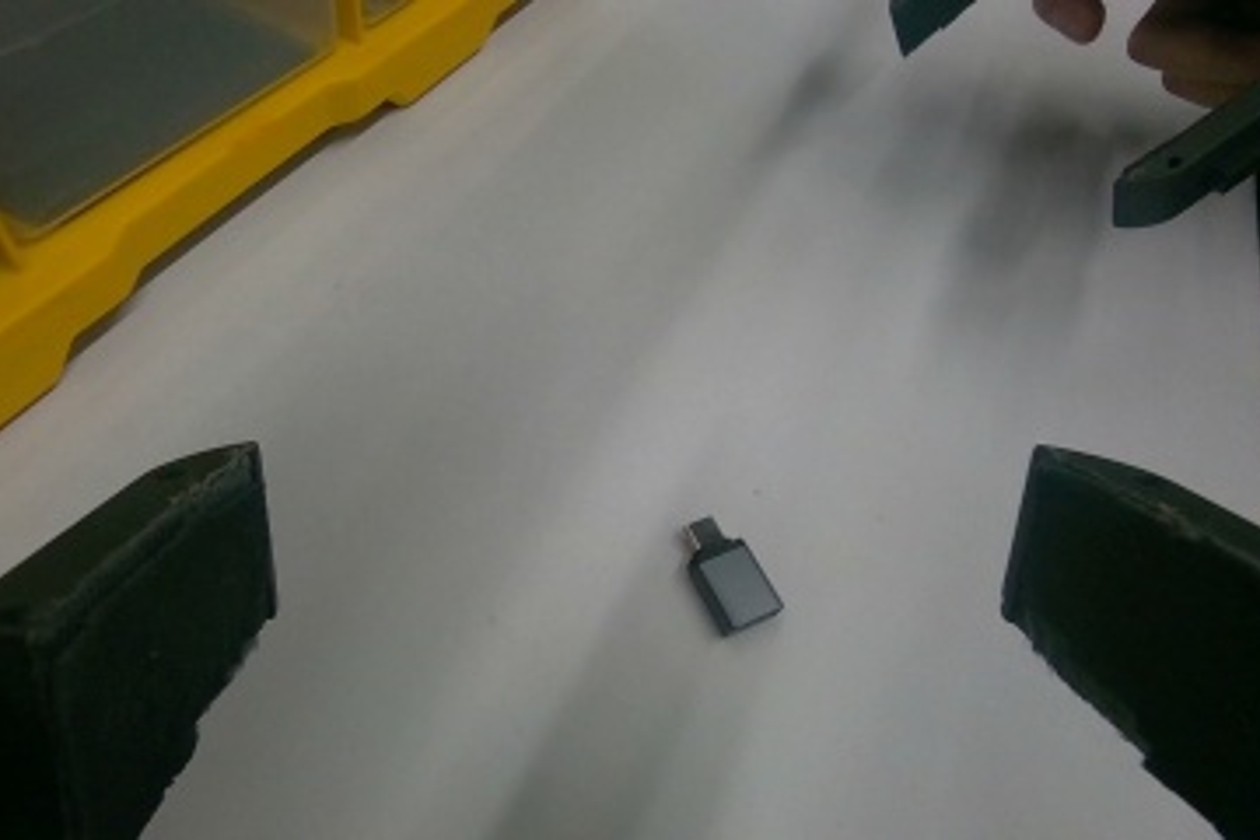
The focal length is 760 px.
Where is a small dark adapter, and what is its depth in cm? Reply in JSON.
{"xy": [726, 575], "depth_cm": 17.0}
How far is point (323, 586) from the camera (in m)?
0.164
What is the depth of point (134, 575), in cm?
6.3
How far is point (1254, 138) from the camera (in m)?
0.180
